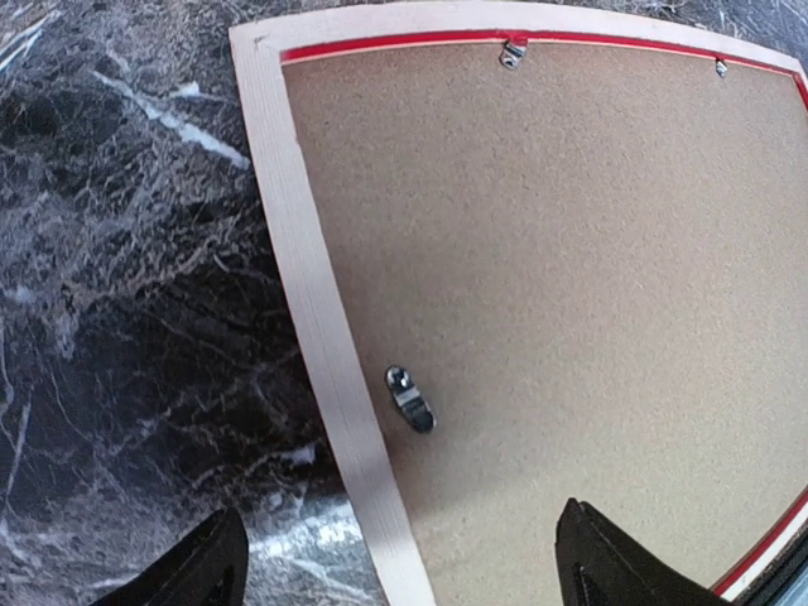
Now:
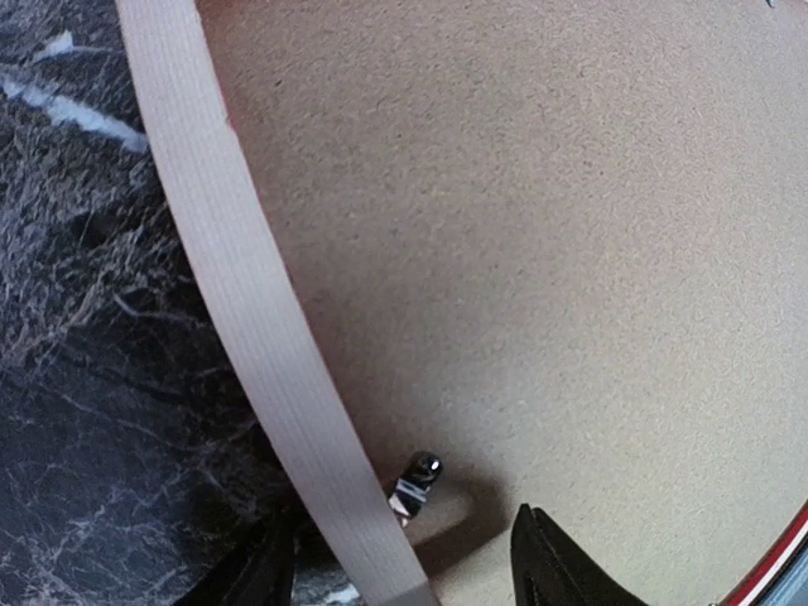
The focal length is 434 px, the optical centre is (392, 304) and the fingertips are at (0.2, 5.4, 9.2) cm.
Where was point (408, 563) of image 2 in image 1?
[387, 476]
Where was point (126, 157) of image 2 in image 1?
[234, 170]
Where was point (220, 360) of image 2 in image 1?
[280, 306]
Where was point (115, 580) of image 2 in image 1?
[161, 476]
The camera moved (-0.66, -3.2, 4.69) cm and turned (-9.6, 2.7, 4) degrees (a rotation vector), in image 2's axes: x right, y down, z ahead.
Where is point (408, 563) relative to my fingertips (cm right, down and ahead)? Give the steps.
Same point in image 1: (387, 476)
Lens distortion: too large to triangulate
Depth by eye ≈ 8.7 cm
Right of the camera ≈ 0.4 cm
Down from the camera ≈ 5.9 cm
From the fingertips = (right, down, depth) - fingertips = (0.4, 5.9, 8.7) - (0.2, 5.4, 9.2) = (0.2, 0.5, -0.5) cm
Between the fingers? yes
